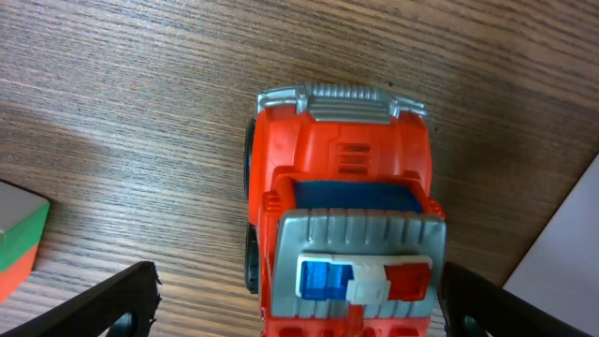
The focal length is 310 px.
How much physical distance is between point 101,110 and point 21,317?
0.431ft

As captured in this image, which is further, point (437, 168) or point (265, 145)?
point (437, 168)

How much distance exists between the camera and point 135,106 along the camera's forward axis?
11.7 centimetres

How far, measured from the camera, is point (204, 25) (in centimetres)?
10.7

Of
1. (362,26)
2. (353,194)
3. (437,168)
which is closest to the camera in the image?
(353,194)

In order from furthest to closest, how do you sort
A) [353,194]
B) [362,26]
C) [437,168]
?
[437,168]
[362,26]
[353,194]

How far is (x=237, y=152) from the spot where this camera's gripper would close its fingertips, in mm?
58

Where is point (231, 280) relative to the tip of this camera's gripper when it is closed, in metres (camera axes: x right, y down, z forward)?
(-0.034, 0.023, 0.060)

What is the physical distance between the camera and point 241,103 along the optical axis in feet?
0.390

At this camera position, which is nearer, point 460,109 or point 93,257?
point 460,109

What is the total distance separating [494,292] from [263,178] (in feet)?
0.211

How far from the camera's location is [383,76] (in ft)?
0.382

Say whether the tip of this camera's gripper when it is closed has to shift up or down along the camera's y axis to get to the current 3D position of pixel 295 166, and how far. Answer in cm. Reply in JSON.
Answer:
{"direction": "up", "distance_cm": 3.5}

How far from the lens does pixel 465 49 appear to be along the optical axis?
0.373 ft

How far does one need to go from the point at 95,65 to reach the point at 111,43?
0.035 feet

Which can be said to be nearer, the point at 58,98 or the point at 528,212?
the point at 58,98

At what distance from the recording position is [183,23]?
106mm

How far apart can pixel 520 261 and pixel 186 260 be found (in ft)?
0.566

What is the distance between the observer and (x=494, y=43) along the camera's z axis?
0.372 ft

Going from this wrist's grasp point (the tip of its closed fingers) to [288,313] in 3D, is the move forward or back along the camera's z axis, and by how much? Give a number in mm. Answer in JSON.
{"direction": "back", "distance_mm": 21}

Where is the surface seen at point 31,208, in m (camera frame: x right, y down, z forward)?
(-0.112, 0.016, 0.125)

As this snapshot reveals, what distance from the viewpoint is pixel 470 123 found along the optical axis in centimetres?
12.6

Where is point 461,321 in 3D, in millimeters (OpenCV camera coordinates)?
(45, 42, 83)

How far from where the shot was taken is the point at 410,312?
7.6 centimetres

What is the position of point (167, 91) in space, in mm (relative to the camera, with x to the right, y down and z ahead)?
(-51, -30, 116)
